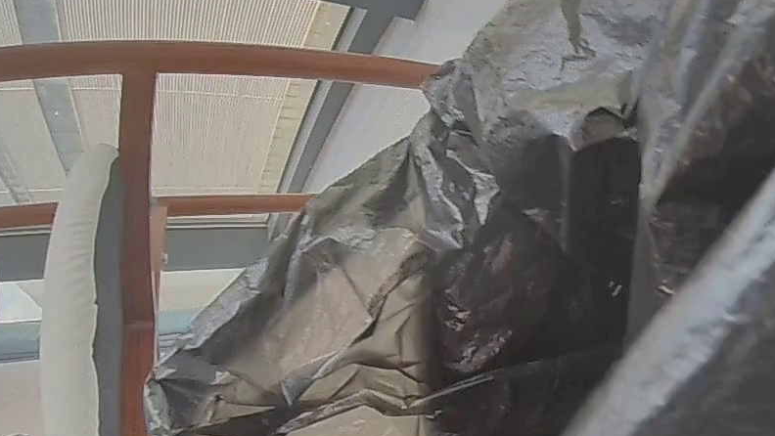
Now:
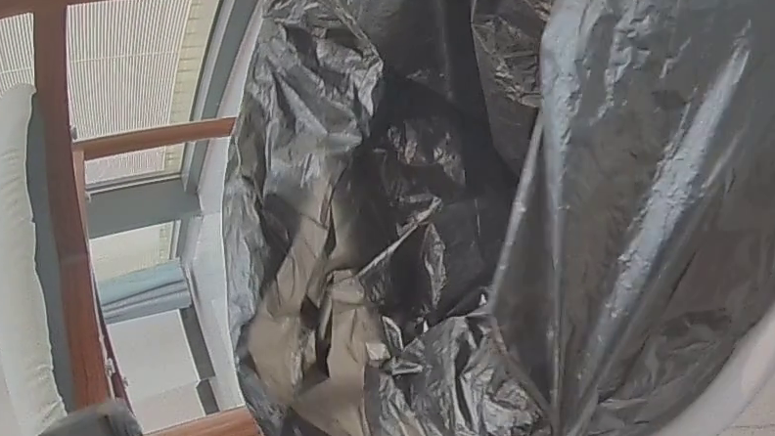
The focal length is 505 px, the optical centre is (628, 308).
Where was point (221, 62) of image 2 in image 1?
[315, 135]
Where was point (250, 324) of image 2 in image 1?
moved
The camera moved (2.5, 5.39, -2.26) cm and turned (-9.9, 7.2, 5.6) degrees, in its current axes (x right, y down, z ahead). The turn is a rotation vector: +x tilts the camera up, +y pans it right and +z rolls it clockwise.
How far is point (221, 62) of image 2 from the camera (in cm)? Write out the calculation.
In image 1: (315, 135)
Lens distortion: too large to triangulate
Depth by eye ≈ 90.9 cm
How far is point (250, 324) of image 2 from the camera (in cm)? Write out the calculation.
In image 1: it moved, so can't triangulate
Depth by eye ≈ 17.0 cm
